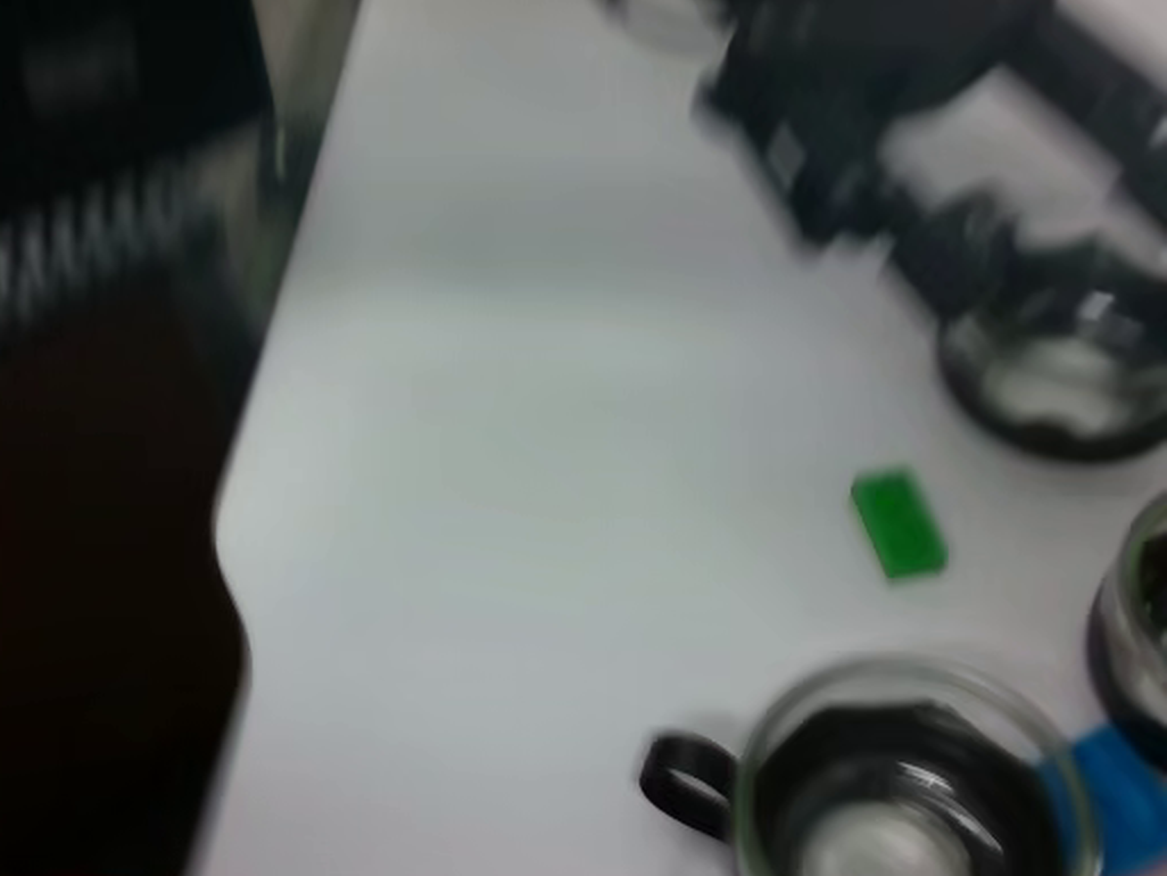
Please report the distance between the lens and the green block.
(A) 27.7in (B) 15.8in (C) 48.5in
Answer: B
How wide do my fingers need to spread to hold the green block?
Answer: 0.8in.
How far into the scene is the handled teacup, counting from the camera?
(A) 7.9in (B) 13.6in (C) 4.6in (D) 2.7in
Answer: B
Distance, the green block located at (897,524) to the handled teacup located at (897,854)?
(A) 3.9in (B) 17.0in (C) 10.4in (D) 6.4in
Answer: A
